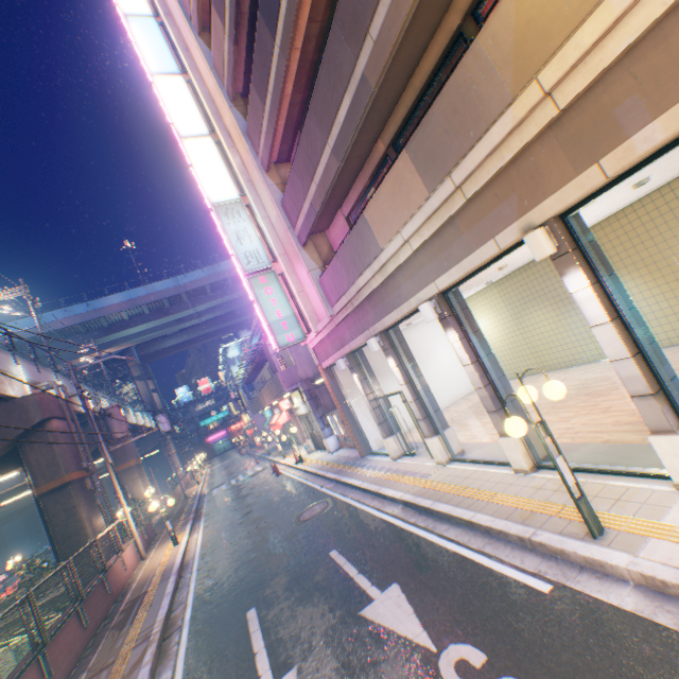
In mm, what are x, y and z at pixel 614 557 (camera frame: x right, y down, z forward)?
(3424, 2712, 4223)

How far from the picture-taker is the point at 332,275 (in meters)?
10.9

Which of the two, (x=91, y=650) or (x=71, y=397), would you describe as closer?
(x=91, y=650)

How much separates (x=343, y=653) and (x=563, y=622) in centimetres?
312

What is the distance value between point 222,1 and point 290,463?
72.7ft

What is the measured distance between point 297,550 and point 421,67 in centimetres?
1204

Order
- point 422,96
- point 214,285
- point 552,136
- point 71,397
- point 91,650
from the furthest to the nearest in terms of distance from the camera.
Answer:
point 214,285, point 71,397, point 91,650, point 422,96, point 552,136

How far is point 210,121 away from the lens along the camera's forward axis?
15.9m

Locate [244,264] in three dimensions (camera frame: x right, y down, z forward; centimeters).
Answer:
(-403, -318, 1441)

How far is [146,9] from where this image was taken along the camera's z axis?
53.5ft

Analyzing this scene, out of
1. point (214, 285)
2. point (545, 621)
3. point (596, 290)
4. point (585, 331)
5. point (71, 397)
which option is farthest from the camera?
point (214, 285)

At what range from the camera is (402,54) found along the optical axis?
6.68 meters

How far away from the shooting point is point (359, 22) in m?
6.33

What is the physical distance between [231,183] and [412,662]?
54.7ft

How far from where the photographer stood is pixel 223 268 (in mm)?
50938

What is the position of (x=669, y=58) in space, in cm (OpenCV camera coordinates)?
(335, -284, 344)

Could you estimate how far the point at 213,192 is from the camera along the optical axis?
48.7 feet

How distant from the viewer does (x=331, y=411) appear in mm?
19734

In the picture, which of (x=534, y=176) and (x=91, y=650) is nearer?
(x=534, y=176)

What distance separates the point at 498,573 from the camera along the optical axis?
203 inches

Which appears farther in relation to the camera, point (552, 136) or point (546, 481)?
point (546, 481)

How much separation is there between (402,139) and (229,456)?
63151 mm

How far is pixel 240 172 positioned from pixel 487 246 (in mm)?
12051
